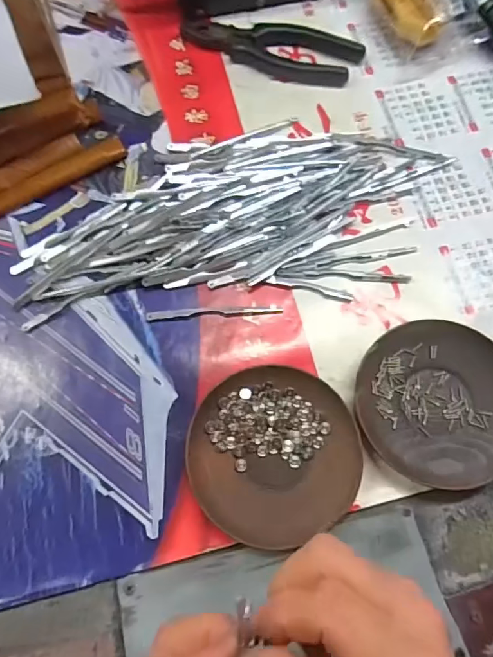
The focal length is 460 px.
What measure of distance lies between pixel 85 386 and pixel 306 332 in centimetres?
16.9

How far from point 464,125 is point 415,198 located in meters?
0.094

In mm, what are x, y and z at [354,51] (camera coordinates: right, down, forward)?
(101, -259, 427)

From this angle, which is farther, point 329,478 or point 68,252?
point 68,252

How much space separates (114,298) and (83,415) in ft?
0.300

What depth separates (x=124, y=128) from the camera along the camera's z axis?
1.323 feet

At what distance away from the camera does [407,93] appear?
1.390 feet

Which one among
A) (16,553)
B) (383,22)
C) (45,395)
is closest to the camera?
(16,553)

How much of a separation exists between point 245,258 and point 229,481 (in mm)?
168

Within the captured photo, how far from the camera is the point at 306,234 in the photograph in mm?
369

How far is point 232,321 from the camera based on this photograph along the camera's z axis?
1.152 ft

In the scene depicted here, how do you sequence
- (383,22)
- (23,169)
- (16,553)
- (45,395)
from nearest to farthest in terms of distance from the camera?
1. (16,553)
2. (45,395)
3. (23,169)
4. (383,22)

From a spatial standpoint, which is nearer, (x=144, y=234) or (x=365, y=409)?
(x=365, y=409)

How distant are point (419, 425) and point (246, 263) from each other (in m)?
0.175

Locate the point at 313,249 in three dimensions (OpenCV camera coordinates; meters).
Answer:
(0.053, -0.064, 0.367)

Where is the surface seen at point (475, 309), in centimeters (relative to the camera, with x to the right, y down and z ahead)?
(17.9, -1.5, 35.9)

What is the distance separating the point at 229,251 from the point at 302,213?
6.8 centimetres

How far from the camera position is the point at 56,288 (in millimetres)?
355

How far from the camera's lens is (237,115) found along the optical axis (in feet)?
1.359

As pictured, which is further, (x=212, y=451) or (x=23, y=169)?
(x=23, y=169)

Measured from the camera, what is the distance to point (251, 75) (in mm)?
428

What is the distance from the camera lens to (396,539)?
29.9cm

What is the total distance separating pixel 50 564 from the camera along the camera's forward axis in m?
0.297
